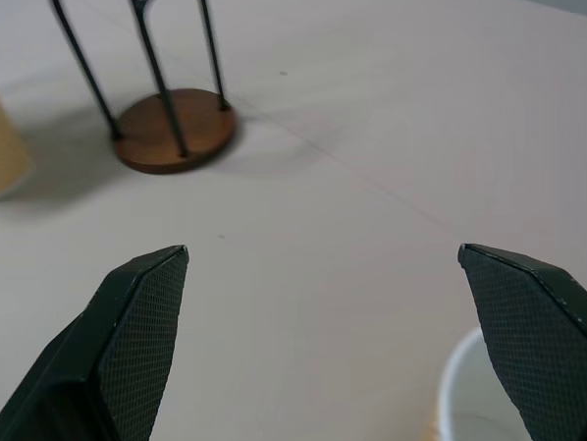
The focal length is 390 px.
(1) For this image, determine the depth of the spot at pixel x=149, y=412. Report lengths in cm.
Solution: 7.2
(2) Is the spot at pixel x=119, y=312 nearer the camera than the spot at pixel x=14, y=186 is? Yes or no?
Solution: Yes
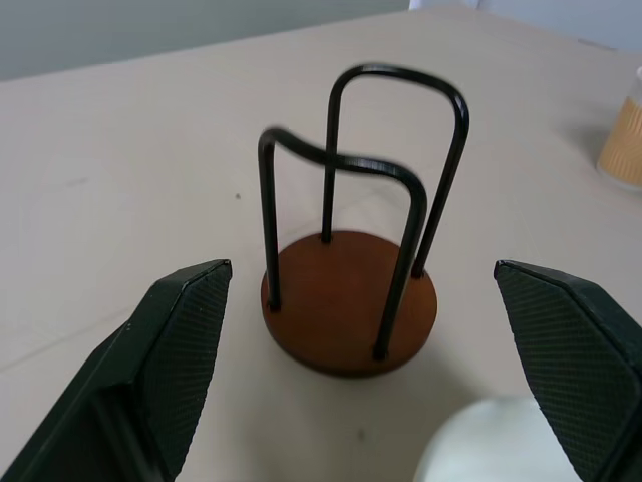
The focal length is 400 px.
(3) For this image, determine the depth of the spot at pixel x=587, y=391. Report lengths in cm.
Solution: 6.9
(4) Is the spot at pixel x=253, y=298 nearer the camera than the spot at pixel x=624, y=421 is? Yes or no?
Solution: No
